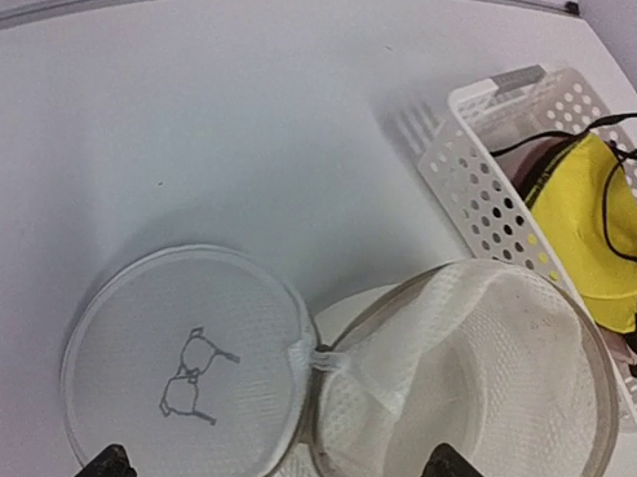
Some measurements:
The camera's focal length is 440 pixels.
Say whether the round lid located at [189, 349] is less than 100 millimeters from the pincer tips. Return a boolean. False
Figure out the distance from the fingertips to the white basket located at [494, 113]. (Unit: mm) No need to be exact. 353 millimeters from the fingertips.
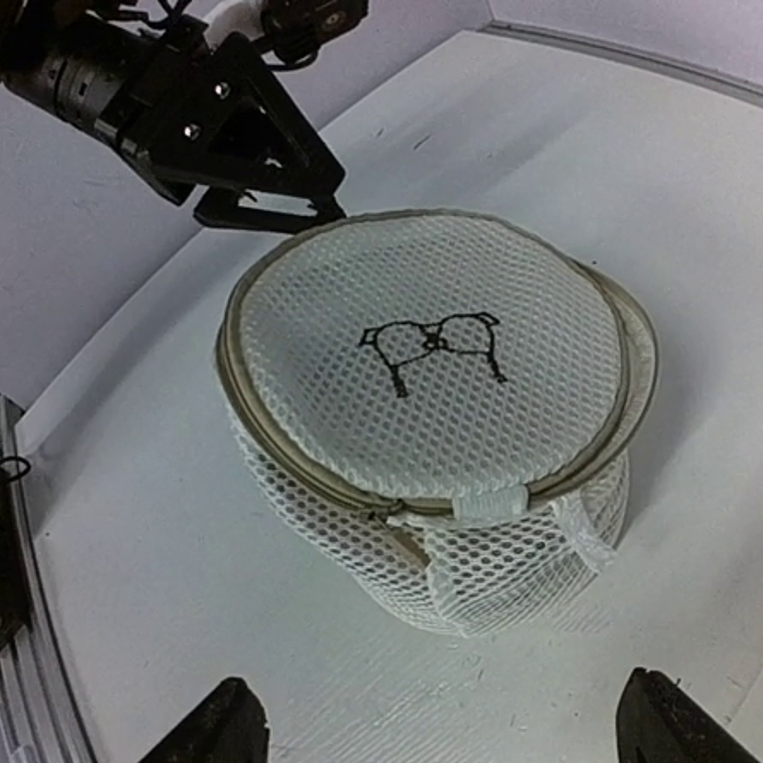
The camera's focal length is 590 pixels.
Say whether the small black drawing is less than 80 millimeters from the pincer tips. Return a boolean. False
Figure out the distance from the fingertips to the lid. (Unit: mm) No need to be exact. 134 millimeters from the fingertips.
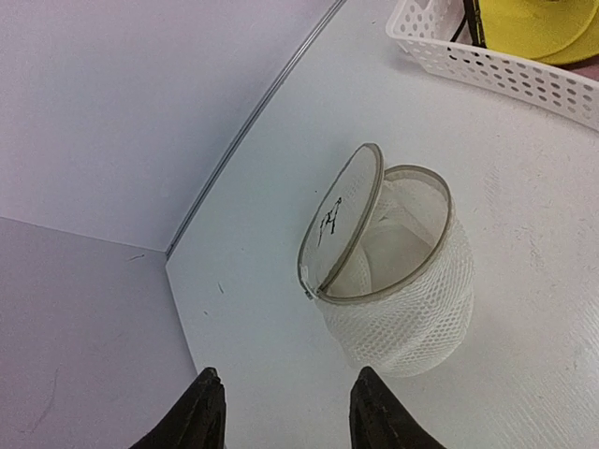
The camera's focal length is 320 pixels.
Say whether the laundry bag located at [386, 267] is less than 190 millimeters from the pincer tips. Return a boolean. False
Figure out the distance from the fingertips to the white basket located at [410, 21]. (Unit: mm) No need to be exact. 350 millimeters from the fingertips.
